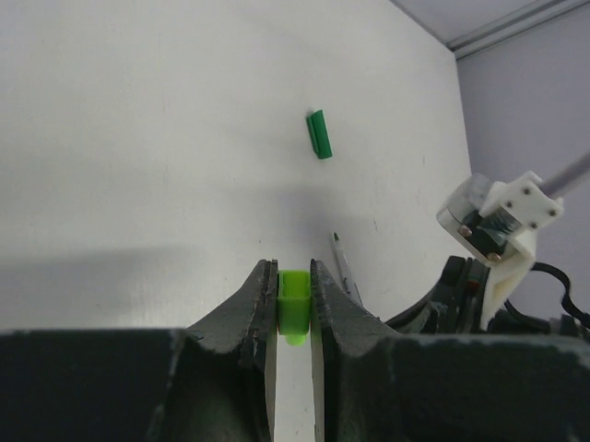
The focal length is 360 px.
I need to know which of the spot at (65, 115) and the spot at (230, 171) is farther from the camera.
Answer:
the spot at (230, 171)
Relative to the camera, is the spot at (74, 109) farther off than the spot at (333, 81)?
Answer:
no
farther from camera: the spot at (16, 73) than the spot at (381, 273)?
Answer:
no
